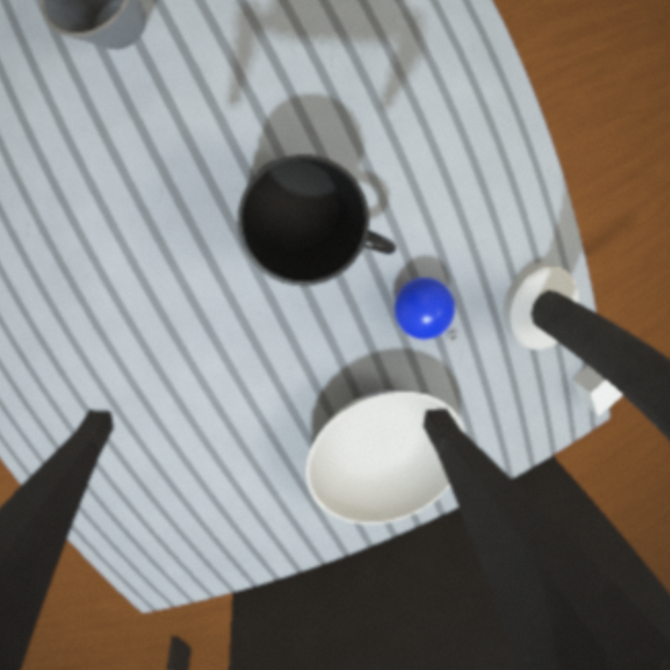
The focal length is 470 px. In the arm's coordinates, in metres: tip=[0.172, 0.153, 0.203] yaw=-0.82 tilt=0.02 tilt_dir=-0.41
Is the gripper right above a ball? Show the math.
Ball: pixel (424, 309)
Where the gripper would land: (262, 258)
Offset right in the image ≈ 0.136 m
Offset up in the image ≈ -0.033 m
Image right, in the arm's axes = (cos(yaw), sin(yaw)) = (cos(-0.82), sin(-0.82)) = (0.682, -0.731)
Image up, in the arm's axes = (-sin(yaw), cos(yaw)) = (0.731, 0.682)
Move = offset right · image right + offset up · image up = 0.136 · (0.682, -0.731) + (-0.033) · (0.731, 0.682) = (0.069, -0.122) m
Goal = tip + move = (0.172, 0.153) + (0.069, -0.122) = (0.241, 0.031) m
Distance to move = √(0.069² + (-0.122)²) = 0.140 m
Lined up (within 0.02 m)? 0.140 ≥ 0.02, so no
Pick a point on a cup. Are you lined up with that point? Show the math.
Cup: pixel (93, 1)
Where the gripper would land: (262, 258)
Offset right in the image ≈ -0.146 m
Offset up in the image ≈ 0.238 m
Image right, in the arm's axes = (cos(yaw), sin(yaw)) = (cos(-0.82), sin(-0.82)) = (0.682, -0.731)
Image up, in the arm's axes = (-sin(yaw), cos(yaw)) = (0.731, 0.682)
Move = offset right · image right + offset up · image up = -0.146 · (0.682, -0.731) + 0.238 · (0.731, 0.682) = (0.074, 0.269) m
Goal = tip + move = (0.172, 0.153) + (0.074, 0.269) = (0.246, 0.422) m
Distance to move = √(0.074² + 0.269²) = 0.279 m
Lined up (within 0.02 m)? 0.279 ≥ 0.02, so no
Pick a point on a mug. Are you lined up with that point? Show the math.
Mug: pixel (305, 220)
Where the gripper would land: (262, 258)
Offset right in the image ≈ 0.038 m
Offset up in the image ≈ 0.035 m
Image right, in the arm's axes = (cos(yaw), sin(yaw)) = (cos(-0.82), sin(-0.82)) = (0.682, -0.731)
Image up, in the arm's axes = (-sin(yaw), cos(yaw)) = (0.731, 0.682)
Move = offset right · image right + offset up · image up = 0.038 · (0.682, -0.731) + 0.035 · (0.731, 0.682) = (0.052, -0.004) m
Goal = tip + move = (0.172, 0.153) + (0.052, -0.004) = (0.224, 0.149) m
Distance to move = √(0.052² + (-0.004)²) = 0.052 m
Lined up (within 0.02 m)? 0.052 ≥ 0.02, so no
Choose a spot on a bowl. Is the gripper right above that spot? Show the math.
Bowl: pixel (377, 459)
Where the gripper would land: (262, 258)
Offset right in the image ≈ 0.124 m
Offset up in the image ≈ -0.222 m
Image right, in the arm's axes = (cos(yaw), sin(yaw)) = (cos(-0.82), sin(-0.82)) = (0.682, -0.731)
Image up, in the arm's axes = (-sin(yaw), cos(yaw)) = (0.731, 0.682)
Move = offset right · image right + offset up · image up = 0.124 · (0.682, -0.731) + (-0.222) · (0.731, 0.682) = (-0.078, -0.242) m
Goal = tip + move = (0.172, 0.153) + (-0.078, -0.242) = (0.094, -0.089) m
Distance to move = √((-0.078)² + (-0.242)²) = 0.254 m
Lined up (within 0.02 m)? 0.254 ≥ 0.02, so no
